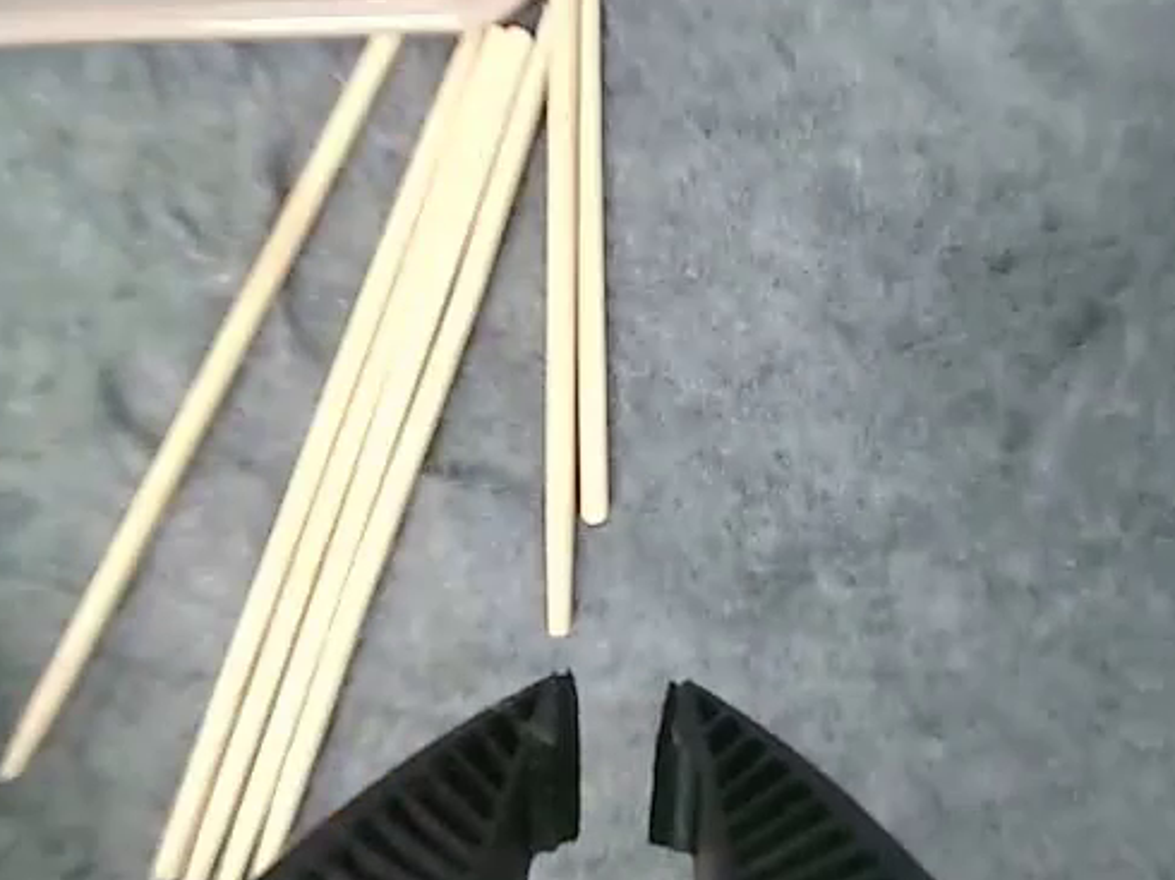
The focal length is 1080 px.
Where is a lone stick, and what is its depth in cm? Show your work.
Pixel: (205, 420)
Opposite edges: (9, 778), (388, 39)
Size in pixels = √((388 − 9)² + (778 − 39)²) = 831 px
Physical size ≈ 18.3 cm
Distance = focal length × physical size / size in pixels = 1080 × 18.3 / 831 = 23.8 cm
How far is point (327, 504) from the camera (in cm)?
22.9
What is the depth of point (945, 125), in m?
0.217
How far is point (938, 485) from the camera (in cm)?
22.3
